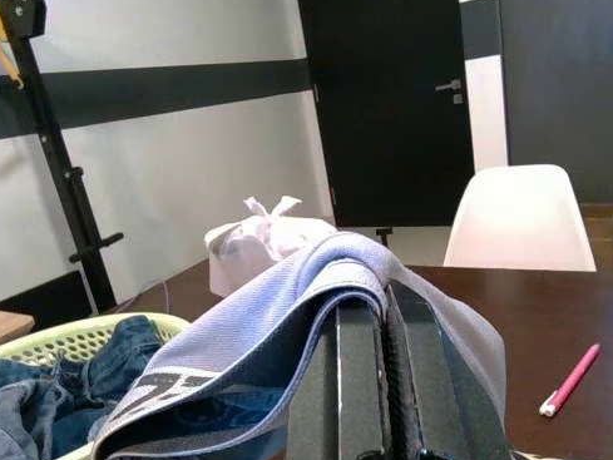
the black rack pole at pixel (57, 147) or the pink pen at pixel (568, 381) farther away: black rack pole
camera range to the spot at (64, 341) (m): 0.638
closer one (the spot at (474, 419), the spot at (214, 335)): spot at (474, 419)
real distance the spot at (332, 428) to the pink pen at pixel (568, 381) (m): 0.501
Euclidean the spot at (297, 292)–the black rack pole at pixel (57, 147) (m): 1.642
